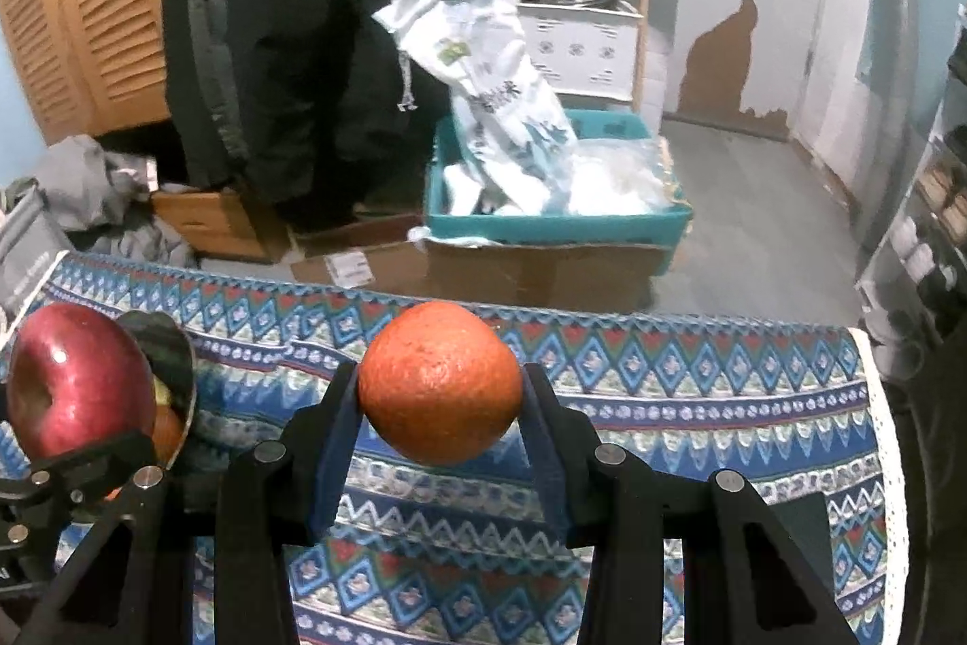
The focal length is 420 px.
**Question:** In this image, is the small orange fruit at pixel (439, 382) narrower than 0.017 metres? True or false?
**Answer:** False

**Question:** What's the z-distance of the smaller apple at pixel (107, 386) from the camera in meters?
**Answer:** 0.107

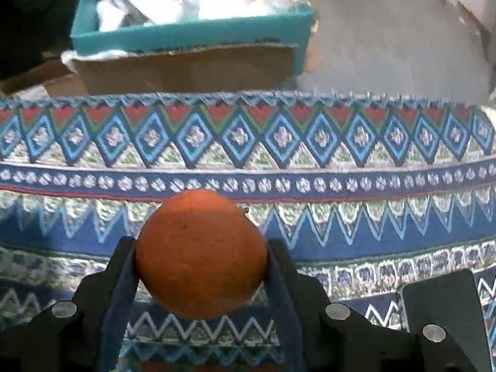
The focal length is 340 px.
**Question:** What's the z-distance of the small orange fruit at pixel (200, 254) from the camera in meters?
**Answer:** 0.095

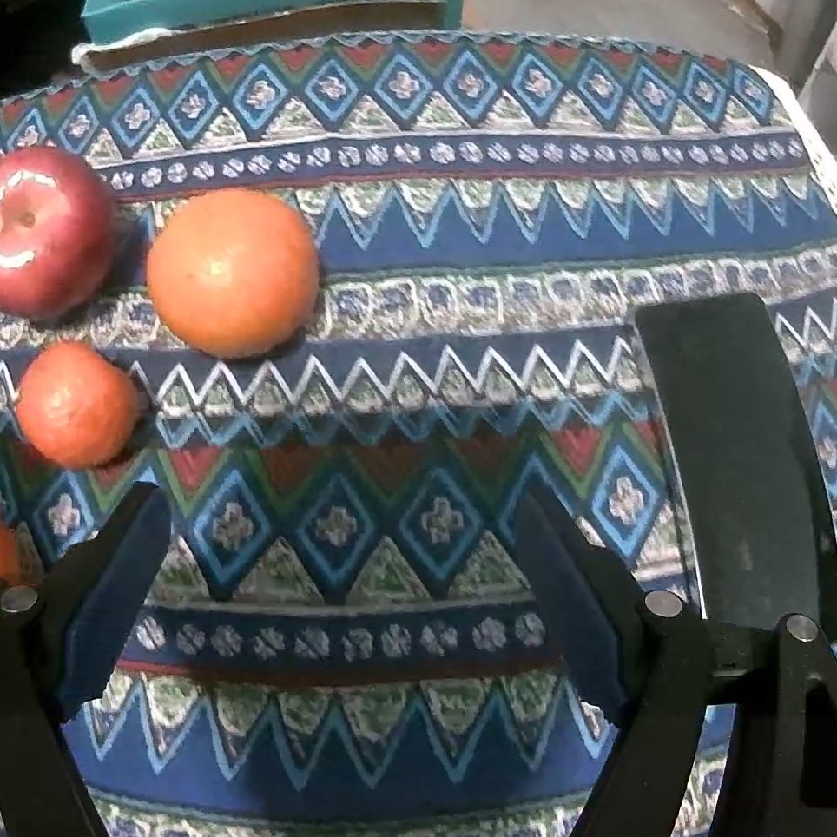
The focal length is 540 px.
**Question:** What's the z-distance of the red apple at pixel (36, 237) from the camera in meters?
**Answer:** 0.175

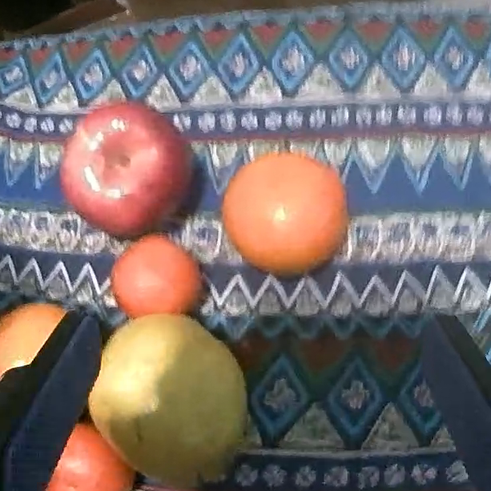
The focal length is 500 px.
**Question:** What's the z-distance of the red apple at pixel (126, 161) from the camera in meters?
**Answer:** 0.242

